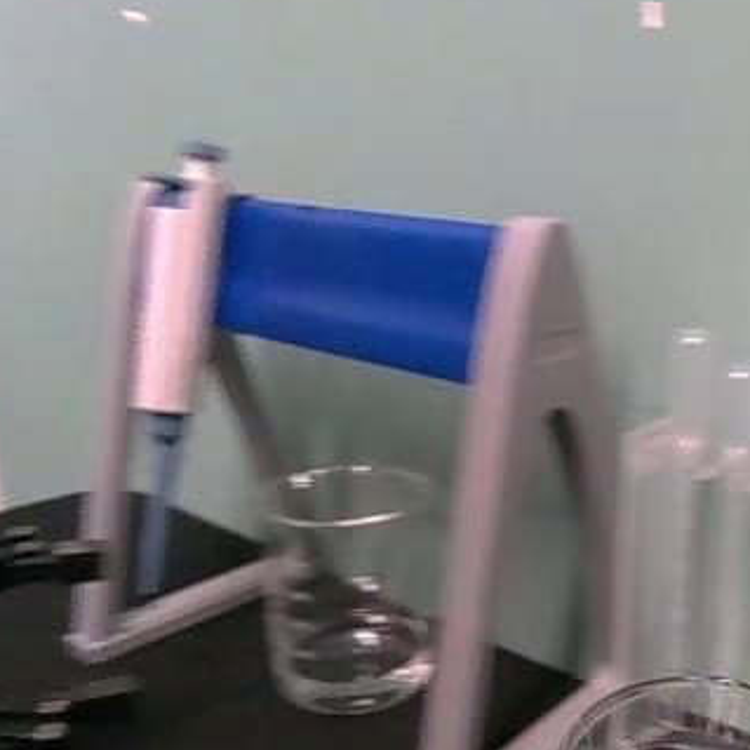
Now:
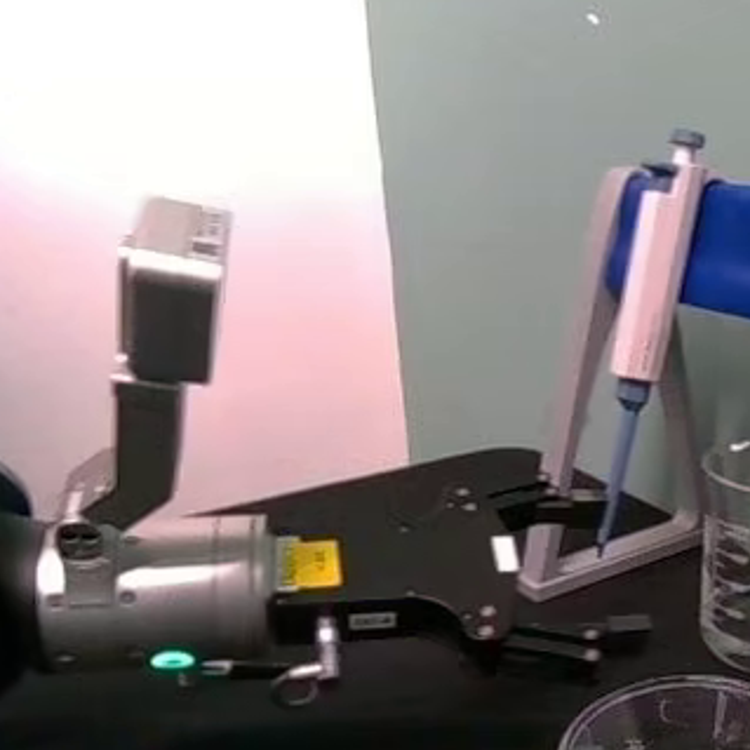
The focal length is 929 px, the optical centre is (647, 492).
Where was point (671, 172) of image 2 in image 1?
[185, 187]
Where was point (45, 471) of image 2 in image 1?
out of view
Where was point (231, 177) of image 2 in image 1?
out of view
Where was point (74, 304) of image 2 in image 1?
out of view
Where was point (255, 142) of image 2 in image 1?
out of view
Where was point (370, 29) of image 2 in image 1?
out of view
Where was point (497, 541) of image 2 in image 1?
out of view
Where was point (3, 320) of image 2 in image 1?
out of view
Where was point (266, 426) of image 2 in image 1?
out of view
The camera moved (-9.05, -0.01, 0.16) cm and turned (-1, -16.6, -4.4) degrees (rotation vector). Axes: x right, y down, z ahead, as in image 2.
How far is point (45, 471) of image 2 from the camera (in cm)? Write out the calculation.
In image 1: out of view, so can't triangulate
Estimated depth ≈ 91.8 cm
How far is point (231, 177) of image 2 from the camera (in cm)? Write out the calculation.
In image 1: out of view, so can't triangulate
Estimated depth ≈ 92.8 cm
